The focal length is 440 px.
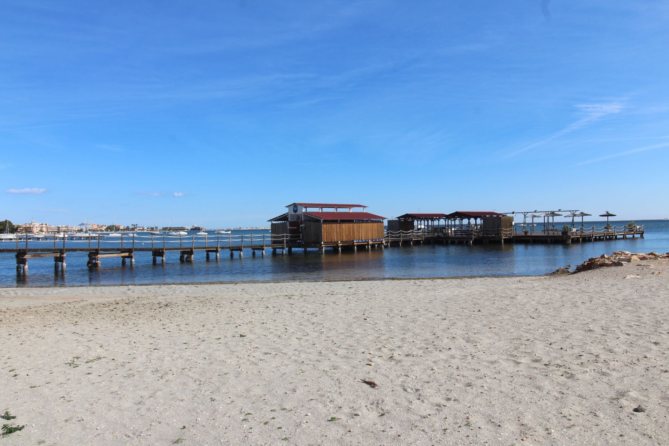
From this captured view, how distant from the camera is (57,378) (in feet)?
18.6

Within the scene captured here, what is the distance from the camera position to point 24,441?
4.00m

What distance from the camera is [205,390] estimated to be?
17.1ft

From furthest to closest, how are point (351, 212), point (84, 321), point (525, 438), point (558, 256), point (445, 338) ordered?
point (351, 212) → point (558, 256) → point (84, 321) → point (445, 338) → point (525, 438)

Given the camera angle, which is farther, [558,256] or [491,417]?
[558,256]

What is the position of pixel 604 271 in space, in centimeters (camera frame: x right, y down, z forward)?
(956, 171, 1561)

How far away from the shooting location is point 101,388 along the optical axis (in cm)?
531

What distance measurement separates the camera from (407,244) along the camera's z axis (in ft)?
160

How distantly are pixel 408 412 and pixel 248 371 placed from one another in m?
2.36

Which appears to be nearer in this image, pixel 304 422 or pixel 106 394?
pixel 304 422

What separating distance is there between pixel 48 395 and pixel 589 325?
27.0 feet

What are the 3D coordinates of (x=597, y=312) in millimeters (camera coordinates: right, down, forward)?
(5269, 1789, 8820)

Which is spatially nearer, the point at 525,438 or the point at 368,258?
the point at 525,438

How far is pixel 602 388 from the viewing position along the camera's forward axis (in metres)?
4.89

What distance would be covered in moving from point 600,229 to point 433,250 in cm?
4334

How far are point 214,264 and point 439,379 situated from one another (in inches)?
1062

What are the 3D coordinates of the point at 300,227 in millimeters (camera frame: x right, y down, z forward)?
(-3120, 428, 40062)

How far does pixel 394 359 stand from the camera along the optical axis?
20.3 ft

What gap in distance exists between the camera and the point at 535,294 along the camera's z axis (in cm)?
1143

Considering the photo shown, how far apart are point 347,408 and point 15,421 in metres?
3.33

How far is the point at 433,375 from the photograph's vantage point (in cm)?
550

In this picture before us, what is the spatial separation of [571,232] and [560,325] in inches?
1794

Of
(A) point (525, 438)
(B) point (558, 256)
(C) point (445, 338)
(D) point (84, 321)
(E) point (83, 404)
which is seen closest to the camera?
(A) point (525, 438)
